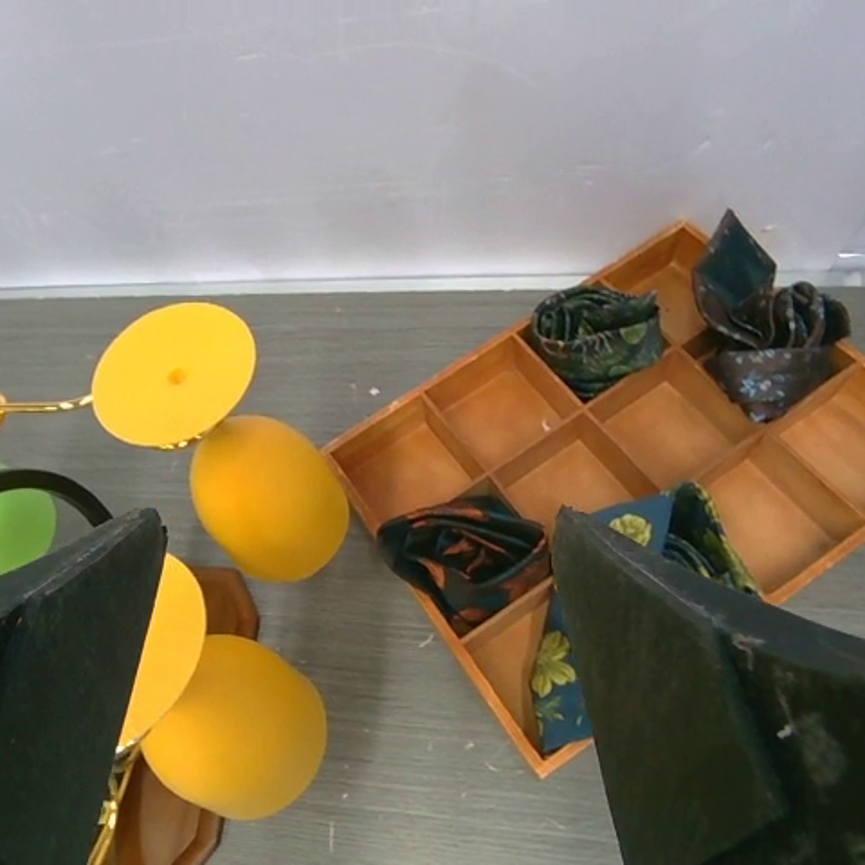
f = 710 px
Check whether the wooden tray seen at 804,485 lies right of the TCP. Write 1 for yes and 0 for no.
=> 1
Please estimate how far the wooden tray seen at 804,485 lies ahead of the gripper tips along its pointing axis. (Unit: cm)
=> 19 cm
